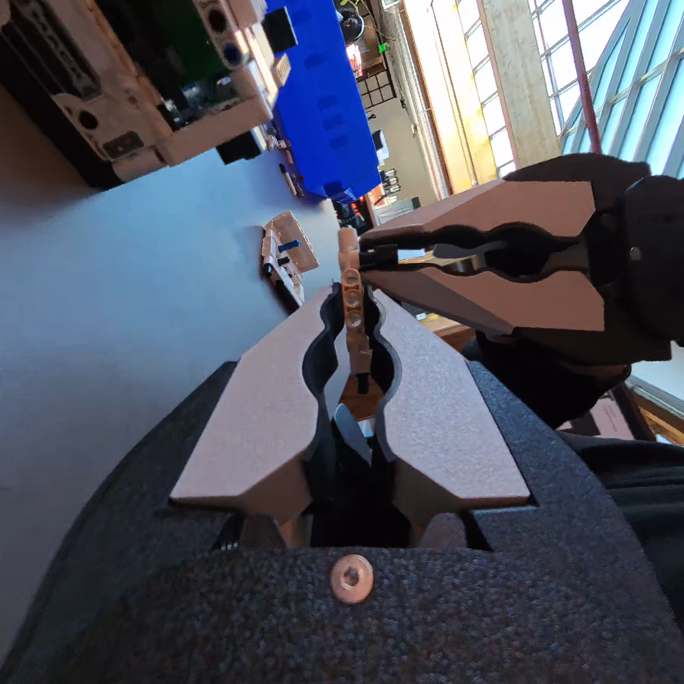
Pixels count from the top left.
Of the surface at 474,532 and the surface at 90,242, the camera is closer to the surface at 474,532.
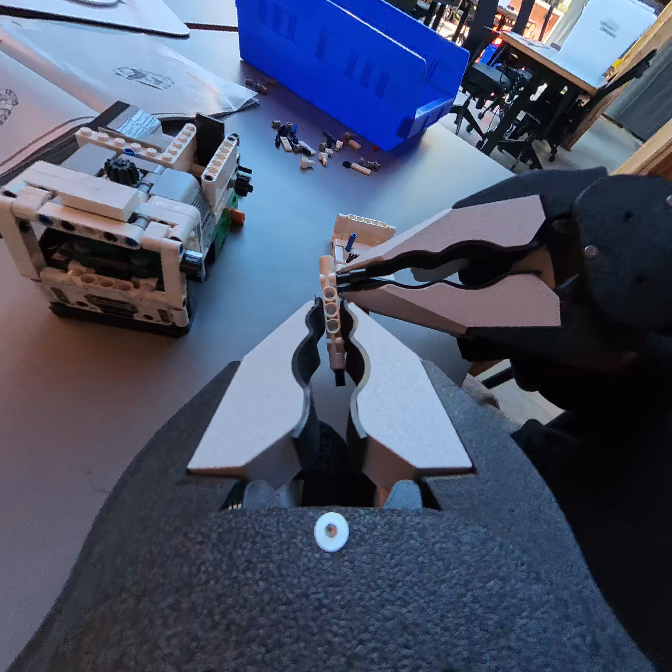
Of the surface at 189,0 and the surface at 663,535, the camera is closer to the surface at 663,535.
